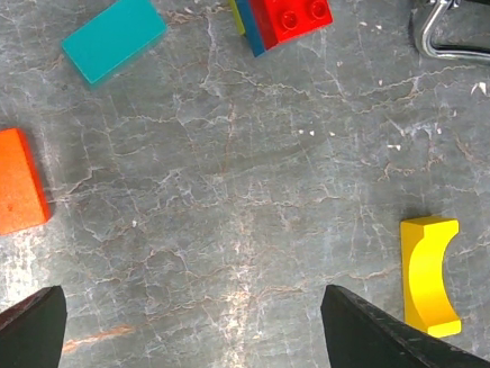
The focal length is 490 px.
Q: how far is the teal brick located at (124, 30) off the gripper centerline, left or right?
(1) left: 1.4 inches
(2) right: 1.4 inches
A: (1)
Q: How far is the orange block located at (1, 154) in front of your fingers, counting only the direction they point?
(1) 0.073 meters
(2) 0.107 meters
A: (2)
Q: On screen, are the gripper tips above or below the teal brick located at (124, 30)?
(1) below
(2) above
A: (1)
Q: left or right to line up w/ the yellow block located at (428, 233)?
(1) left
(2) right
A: (2)
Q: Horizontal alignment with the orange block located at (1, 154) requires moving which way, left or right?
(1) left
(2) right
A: (1)
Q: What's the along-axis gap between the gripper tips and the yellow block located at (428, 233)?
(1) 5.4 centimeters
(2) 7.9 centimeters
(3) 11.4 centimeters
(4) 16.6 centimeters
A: (3)
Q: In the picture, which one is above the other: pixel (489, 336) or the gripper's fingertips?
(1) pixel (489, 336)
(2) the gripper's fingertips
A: (2)
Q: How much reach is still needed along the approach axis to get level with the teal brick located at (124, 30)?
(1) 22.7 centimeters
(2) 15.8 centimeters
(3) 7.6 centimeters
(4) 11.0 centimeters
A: (2)
